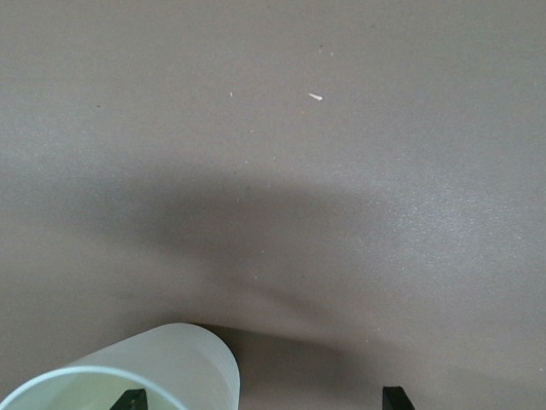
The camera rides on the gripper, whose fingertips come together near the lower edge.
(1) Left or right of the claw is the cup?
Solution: left
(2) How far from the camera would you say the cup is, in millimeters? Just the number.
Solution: 136
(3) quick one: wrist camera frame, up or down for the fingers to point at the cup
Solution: up
